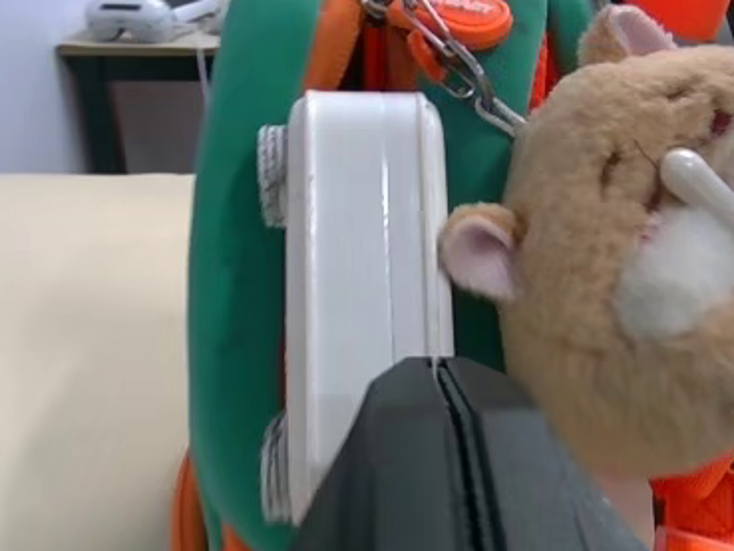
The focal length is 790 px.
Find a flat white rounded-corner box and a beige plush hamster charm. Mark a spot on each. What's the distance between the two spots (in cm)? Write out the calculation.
Flat white rounded-corner box: at (365, 279), depth ≈ 12.0 cm
Beige plush hamster charm: at (679, 251), depth ≈ 12.1 cm
Difference across the image ≈ 4.9 cm
Depth difference = 12.1 - 12.0 = 0.1 cm
Straight-line distance = sqrt(difference across the image^2 + depth difference^2) = sqrt(4.9^2 + 0.1^2) = 4.9 cm
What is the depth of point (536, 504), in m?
0.066
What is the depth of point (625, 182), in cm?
12.5
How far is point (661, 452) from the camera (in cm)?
12.4
